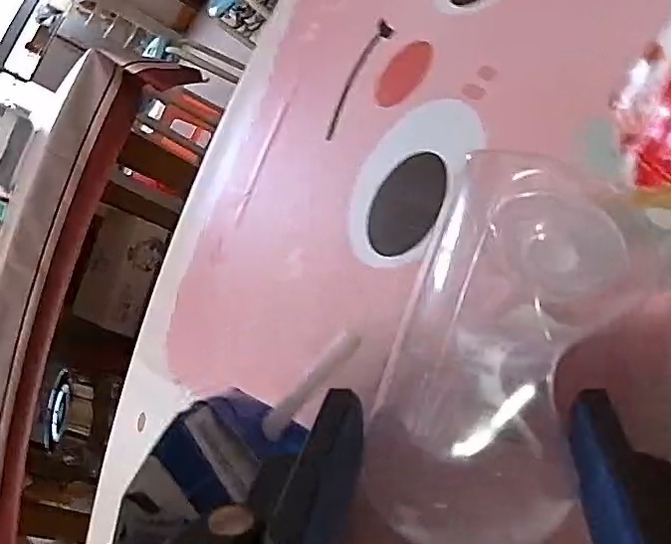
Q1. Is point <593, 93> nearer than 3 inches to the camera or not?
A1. nope

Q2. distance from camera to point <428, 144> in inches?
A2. It's about 8.8 inches away.

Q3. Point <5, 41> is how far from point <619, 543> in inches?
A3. Straight line: 191.2 inches.

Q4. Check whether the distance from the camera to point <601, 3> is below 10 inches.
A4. yep

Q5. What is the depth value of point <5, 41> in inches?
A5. The camera is 150.9 inches from point <5, 41>.

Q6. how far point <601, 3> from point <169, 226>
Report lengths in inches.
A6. The distance is about 68.8 inches.

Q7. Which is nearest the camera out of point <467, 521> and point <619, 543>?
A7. Should be point <619, 543>.

